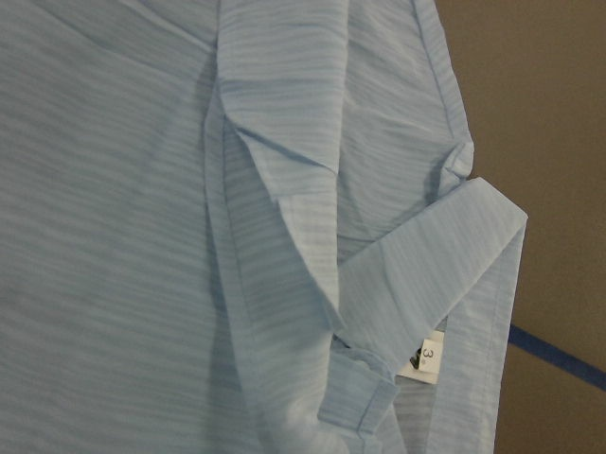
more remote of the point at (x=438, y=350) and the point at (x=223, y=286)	the point at (x=438, y=350)
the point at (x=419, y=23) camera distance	24.7 cm
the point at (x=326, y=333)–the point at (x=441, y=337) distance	6.6 cm
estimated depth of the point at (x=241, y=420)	18.0 cm
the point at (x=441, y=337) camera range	21.8 cm
